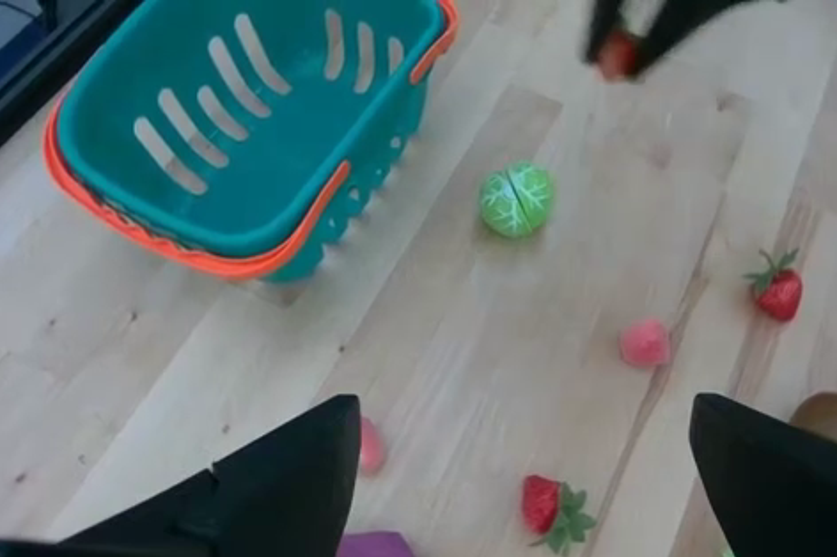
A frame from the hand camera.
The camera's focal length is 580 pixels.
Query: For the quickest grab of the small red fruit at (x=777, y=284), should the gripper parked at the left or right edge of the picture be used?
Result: Right.
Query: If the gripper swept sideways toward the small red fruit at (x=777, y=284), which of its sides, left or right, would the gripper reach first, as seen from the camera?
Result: Left.
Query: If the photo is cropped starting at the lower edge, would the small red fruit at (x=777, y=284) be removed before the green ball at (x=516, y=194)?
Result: Yes.
